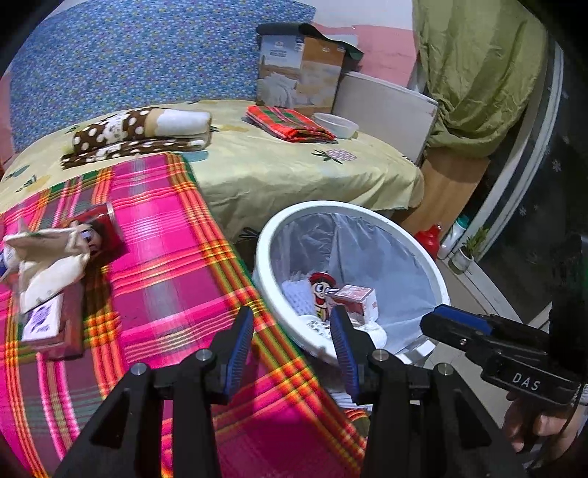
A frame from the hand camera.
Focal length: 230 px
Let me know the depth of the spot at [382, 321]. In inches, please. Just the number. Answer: 12.1
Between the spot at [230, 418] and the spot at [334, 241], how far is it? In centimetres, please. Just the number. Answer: 29.2
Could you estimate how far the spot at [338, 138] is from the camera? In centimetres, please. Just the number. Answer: 96.0
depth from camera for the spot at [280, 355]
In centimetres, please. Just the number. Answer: 15.9
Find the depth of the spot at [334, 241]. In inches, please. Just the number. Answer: 14.0
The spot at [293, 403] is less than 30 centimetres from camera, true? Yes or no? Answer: yes
